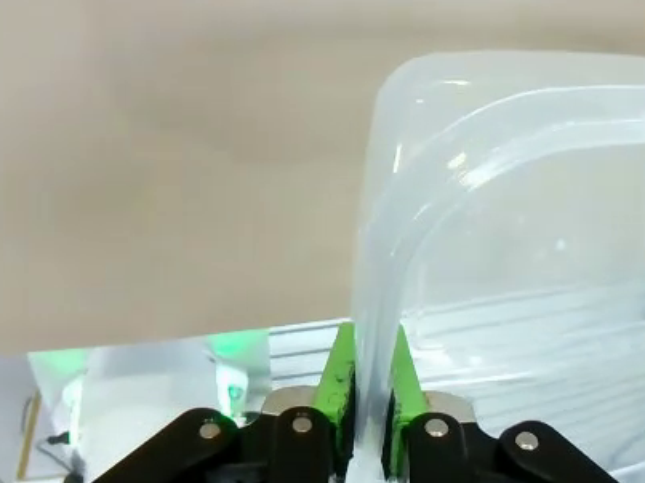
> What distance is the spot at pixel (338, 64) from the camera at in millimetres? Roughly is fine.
319 mm.
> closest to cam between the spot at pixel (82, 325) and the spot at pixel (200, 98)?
The spot at pixel (200, 98).
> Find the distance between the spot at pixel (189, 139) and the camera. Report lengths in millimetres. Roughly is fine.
323 mm.
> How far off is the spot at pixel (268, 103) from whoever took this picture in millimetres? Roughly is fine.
322 mm.
